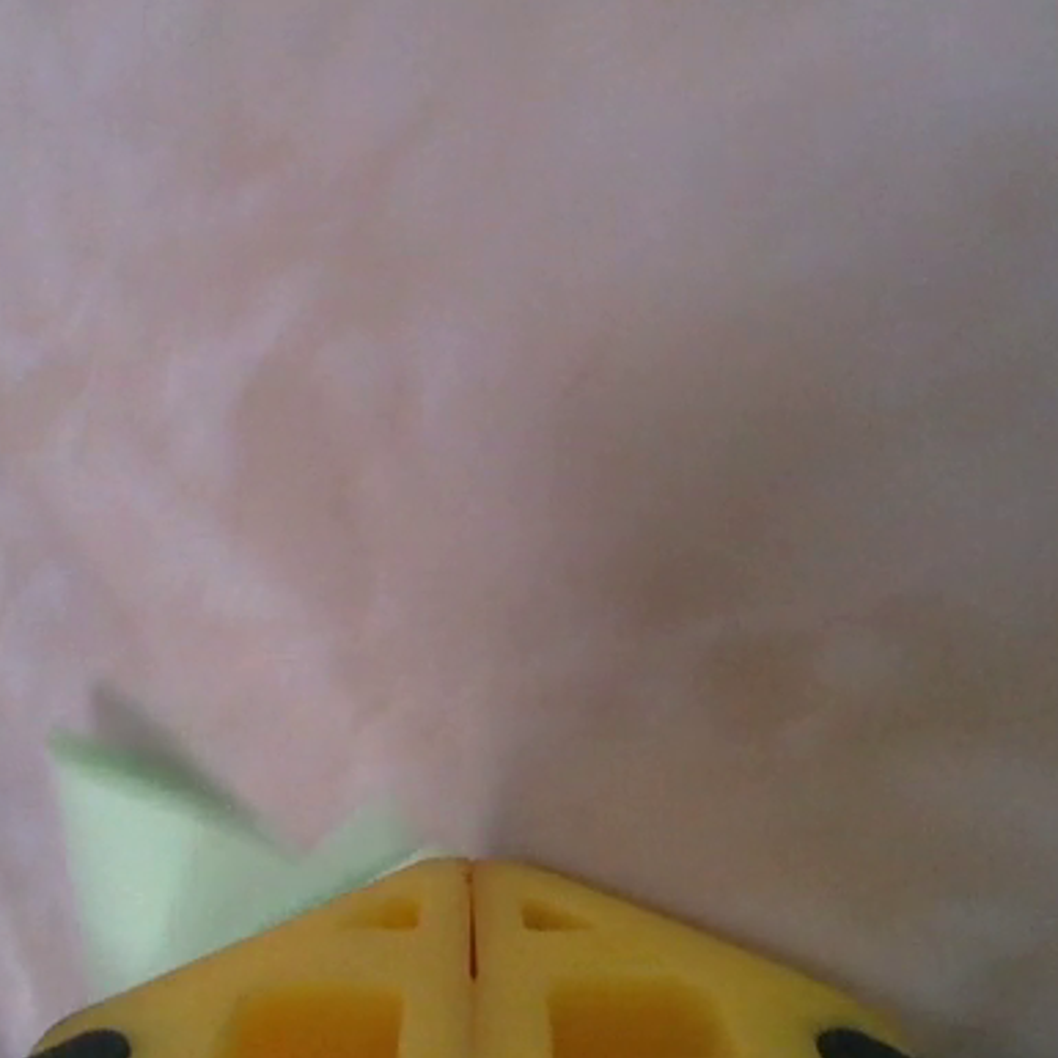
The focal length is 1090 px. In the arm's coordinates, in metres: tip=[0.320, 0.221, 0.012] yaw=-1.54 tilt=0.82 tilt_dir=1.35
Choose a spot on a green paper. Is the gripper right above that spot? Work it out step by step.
Green paper: pixel (177, 875)
Where the gripper would land: (491, 903)
Offset right in the image ~ -0.051 m
Offset up in the image ~ -0.020 m (measured in the arm's xy plane; from this camera angle, the point appears above the landing spot)
Image right, in the arm's axes = (cos(yaw), sin(yaw)) = (cos(-1.54), sin(-1.54)) = (0.031, -1.000)
Image up, in the arm's axes = (-sin(yaw), cos(yaw)) = (1.000, 0.031)
Move = offset right * image right + offset up * image up = -0.051 * (0.031, -1.000) + (-0.020) * (1.000, 0.031) = (-0.022, 0.050) m
New position = tip + move = (0.320, 0.221) + (-0.022, 0.050) = (0.298, 0.271) m
Distance to move = sqrt((-0.022)**2 + 0.050**2) = 0.055 m
Lined up (within 0.02 m)? 0.055 >= 0.02, so no
